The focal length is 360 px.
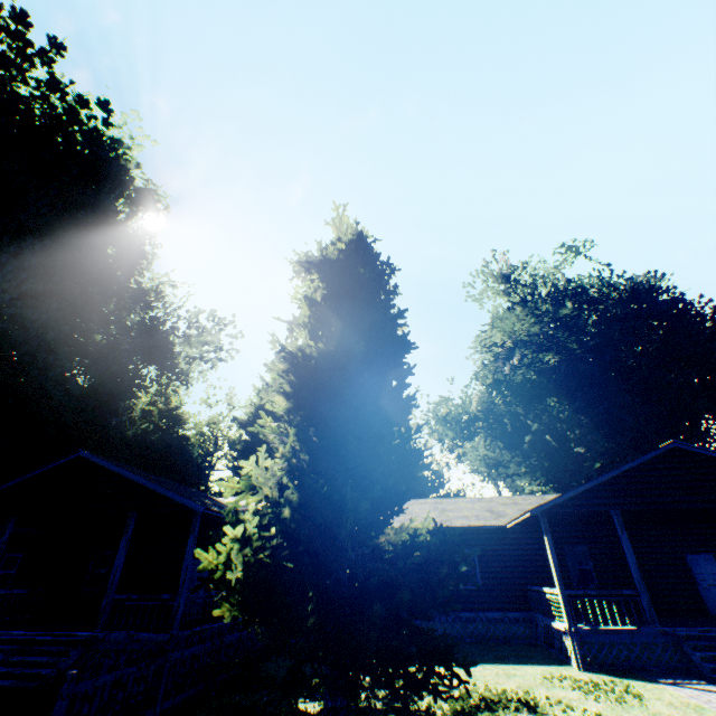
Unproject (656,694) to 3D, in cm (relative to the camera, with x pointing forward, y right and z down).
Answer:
(883, 735, 829)

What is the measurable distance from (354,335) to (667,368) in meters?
29.5

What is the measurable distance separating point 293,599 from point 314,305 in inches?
290

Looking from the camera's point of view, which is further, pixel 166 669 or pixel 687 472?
pixel 687 472

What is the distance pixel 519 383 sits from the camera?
28453mm

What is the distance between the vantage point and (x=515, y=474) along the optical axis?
1416 inches

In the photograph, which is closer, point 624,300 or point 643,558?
point 643,558

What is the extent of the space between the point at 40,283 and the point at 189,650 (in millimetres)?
20695

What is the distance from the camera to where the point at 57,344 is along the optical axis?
23.3 meters

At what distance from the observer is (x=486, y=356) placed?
29797 millimetres

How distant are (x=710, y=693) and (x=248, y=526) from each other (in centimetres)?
1211

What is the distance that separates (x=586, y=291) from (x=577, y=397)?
37.5 ft

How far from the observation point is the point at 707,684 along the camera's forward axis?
952cm

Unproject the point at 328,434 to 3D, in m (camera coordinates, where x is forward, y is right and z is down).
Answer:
(7.80, -0.65, 1.67)

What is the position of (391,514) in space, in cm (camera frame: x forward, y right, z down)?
(816, 75, 356)

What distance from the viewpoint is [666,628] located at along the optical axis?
11.1 meters

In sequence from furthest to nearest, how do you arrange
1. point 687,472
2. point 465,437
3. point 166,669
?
point 465,437 → point 687,472 → point 166,669

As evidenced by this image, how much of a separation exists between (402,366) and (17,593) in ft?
70.2

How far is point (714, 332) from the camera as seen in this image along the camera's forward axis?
30.1 metres

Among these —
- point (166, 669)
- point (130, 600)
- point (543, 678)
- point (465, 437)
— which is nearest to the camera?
point (166, 669)

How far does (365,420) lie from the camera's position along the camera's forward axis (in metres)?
8.26

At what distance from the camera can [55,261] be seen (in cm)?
1969

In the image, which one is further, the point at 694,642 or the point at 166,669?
the point at 694,642
